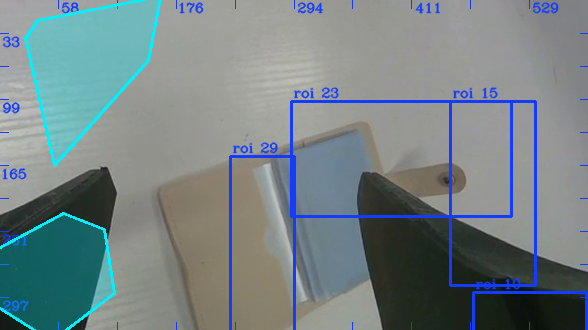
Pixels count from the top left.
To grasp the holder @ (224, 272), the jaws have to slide left.
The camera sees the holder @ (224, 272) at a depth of 281 millimetres.
